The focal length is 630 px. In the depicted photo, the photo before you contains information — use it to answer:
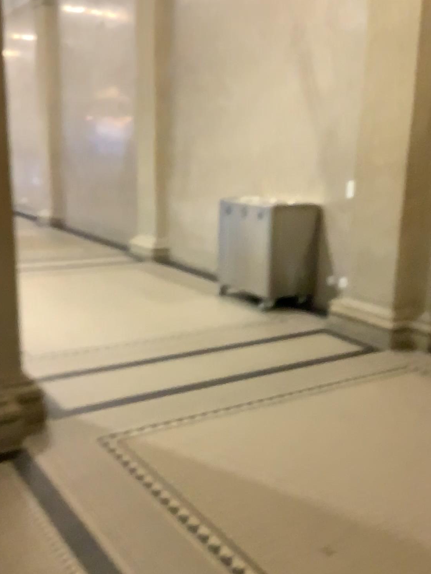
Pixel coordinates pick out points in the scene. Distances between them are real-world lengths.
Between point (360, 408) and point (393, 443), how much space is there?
1.56 feet

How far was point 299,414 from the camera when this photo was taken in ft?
11.8

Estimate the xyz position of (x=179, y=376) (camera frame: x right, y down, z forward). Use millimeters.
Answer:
(-237, 593, 4171)

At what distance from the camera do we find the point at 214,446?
317 centimetres

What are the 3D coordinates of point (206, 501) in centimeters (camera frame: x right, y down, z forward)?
(-4, 92, 266)

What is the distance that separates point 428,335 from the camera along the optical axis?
4728 mm

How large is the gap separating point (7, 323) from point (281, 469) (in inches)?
60.6

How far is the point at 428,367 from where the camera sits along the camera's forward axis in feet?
14.3

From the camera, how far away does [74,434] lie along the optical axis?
3300 mm

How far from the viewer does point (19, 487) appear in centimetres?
278

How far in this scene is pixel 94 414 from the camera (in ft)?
11.7

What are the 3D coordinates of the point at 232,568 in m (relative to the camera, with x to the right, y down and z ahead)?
(0.06, 1.01, 2.23)

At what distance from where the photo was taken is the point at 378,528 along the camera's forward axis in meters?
2.48

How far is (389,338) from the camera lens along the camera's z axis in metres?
4.84
